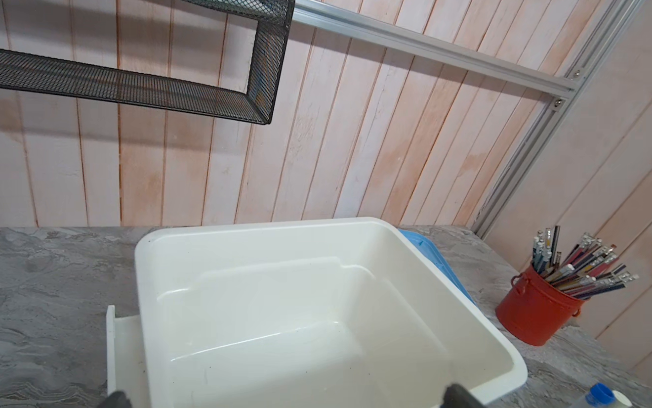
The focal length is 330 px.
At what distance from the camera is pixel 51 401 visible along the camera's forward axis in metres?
0.305

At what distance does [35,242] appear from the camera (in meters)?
0.452

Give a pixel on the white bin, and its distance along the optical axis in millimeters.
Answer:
[283, 321], 460 millimeters

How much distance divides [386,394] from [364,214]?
0.403 meters

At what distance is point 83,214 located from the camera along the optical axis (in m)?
0.500

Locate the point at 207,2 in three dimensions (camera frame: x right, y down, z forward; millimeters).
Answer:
(-121, -190, 329)

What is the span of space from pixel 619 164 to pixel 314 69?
2.193 feet

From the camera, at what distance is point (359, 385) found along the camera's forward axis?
450 millimetres

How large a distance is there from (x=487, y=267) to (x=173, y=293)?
0.725 m

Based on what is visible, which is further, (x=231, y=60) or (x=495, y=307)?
(x=495, y=307)

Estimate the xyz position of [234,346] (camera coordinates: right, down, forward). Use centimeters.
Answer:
(-12.3, 17.8, 42.4)

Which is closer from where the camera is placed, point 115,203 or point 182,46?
point 182,46

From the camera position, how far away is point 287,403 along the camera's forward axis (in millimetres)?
392

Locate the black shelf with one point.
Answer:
(78, 76)

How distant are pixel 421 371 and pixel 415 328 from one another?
4.6cm

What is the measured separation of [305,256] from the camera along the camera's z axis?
0.428 meters

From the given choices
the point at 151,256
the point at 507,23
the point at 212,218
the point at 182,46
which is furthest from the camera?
the point at 507,23

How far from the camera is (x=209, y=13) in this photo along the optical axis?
45.7 centimetres

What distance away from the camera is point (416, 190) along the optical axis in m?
0.834
